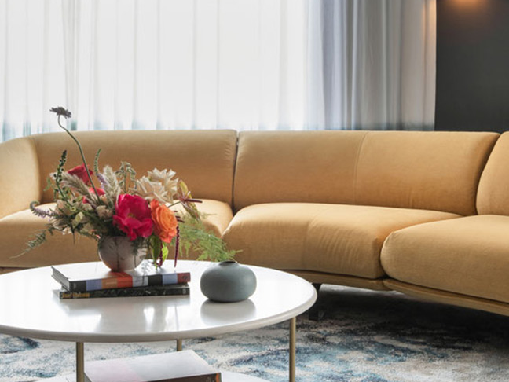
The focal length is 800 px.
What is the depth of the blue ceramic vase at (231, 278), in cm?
191.1
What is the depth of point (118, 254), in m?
2.043
